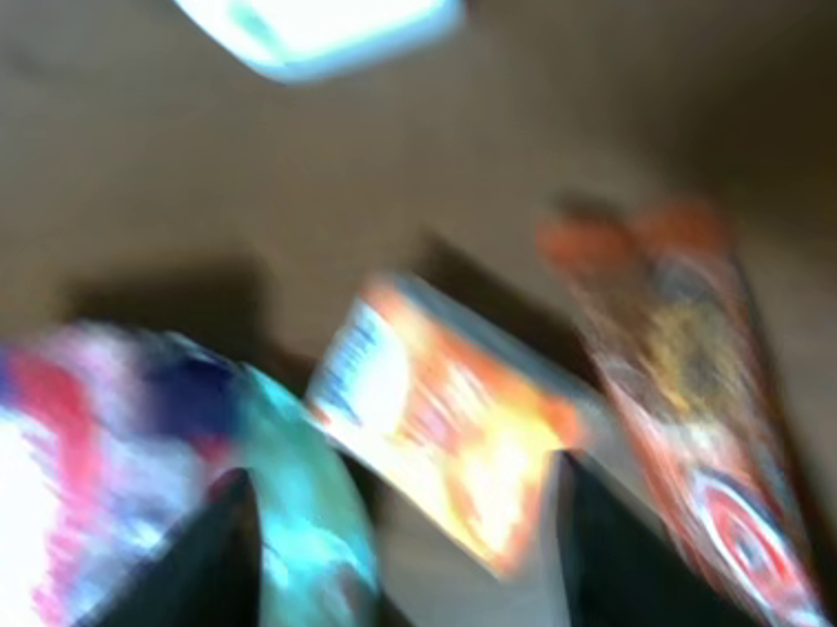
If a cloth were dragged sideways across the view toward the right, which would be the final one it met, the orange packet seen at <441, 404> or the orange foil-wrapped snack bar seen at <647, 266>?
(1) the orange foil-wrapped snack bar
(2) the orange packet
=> 1
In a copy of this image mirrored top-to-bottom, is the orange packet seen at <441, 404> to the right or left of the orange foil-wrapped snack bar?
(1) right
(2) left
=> 2
